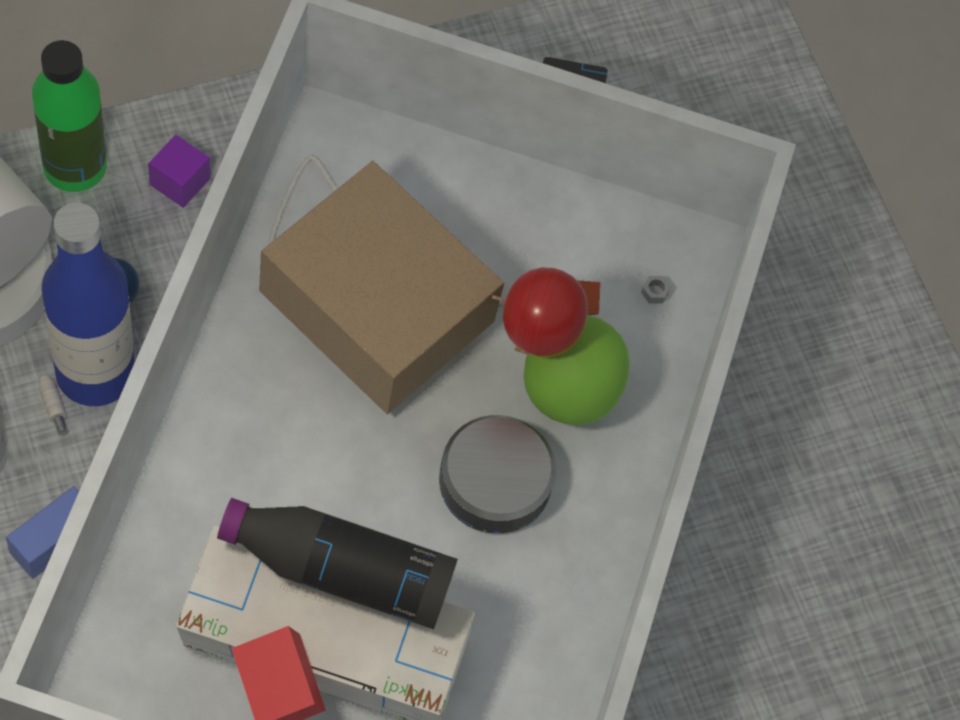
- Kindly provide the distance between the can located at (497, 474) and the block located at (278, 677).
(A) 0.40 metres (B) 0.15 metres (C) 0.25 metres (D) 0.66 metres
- (C)
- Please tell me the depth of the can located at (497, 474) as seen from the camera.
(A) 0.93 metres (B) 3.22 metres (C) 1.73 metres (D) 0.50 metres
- (C)
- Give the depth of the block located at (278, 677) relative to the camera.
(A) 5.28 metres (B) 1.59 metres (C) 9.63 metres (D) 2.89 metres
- (B)
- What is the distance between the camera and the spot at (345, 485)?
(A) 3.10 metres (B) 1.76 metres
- (B)
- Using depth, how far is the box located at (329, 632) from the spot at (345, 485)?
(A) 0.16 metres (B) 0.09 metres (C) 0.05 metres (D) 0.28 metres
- (A)
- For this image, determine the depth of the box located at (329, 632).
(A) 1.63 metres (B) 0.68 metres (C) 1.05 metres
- (A)
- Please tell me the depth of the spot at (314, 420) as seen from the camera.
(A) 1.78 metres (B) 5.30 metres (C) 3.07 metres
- (A)
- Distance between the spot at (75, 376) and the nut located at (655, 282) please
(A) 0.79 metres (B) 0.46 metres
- (B)
